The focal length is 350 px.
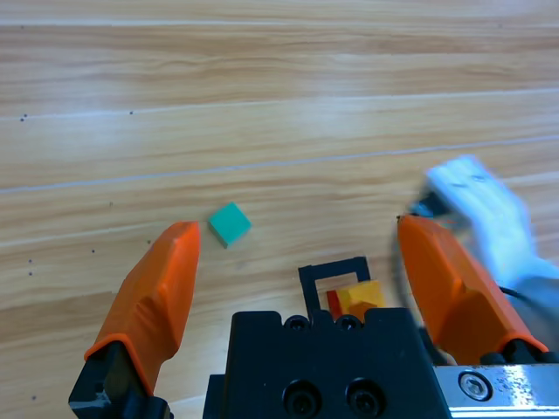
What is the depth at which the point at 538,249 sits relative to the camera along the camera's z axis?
22.05 inches

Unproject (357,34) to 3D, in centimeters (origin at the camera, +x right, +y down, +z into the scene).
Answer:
(13.8, -31.1, 59.7)

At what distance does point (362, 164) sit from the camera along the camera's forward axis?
1.750ft

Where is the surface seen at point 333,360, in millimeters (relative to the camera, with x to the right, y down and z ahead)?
(11, 30, 68)

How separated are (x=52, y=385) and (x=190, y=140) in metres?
0.340

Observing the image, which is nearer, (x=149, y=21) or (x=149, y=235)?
(x=149, y=235)

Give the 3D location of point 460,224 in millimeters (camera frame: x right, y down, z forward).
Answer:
(122, 8, 229)

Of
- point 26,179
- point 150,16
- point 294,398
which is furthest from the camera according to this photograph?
point 150,16

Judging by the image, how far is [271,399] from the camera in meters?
0.062

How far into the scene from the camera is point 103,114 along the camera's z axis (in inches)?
18.56

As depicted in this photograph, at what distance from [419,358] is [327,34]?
617 mm

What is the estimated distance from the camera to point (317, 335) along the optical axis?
0.244ft

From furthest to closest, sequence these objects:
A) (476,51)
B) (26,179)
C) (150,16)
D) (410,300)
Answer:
1. (476,51)
2. (150,16)
3. (410,300)
4. (26,179)

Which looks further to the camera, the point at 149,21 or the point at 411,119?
the point at 411,119

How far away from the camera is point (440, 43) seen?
0.632 meters

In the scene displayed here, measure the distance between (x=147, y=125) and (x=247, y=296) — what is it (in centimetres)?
27.5

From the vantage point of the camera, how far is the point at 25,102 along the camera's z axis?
455 mm

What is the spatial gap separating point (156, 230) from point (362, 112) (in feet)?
1.200

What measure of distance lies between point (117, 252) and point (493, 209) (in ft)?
1.328

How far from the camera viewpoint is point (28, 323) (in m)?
0.392

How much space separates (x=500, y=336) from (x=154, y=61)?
0.549m

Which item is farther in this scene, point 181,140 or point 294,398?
point 181,140

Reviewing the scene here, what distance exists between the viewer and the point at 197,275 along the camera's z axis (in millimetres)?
443
